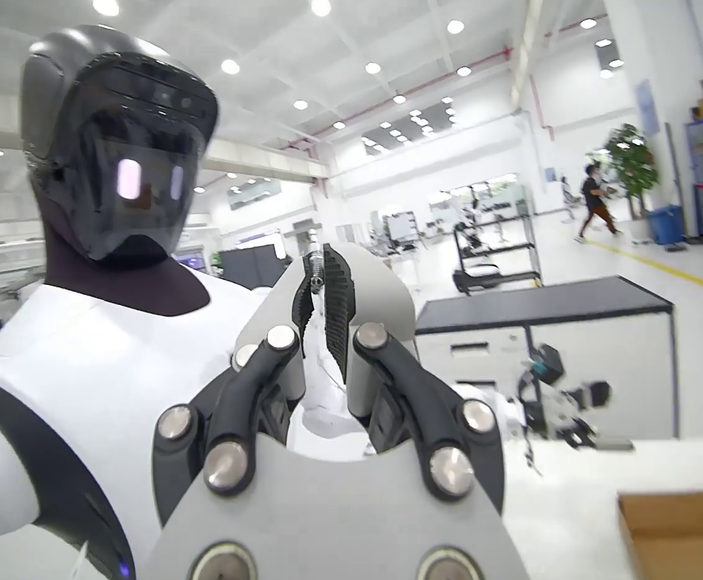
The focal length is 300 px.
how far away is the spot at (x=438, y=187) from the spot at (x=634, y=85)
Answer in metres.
3.98 m
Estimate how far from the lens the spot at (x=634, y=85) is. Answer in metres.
3.19 m
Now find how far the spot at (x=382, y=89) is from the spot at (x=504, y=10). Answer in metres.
2.49 m
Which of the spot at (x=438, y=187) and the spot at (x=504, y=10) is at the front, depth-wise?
The spot at (x=504, y=10)
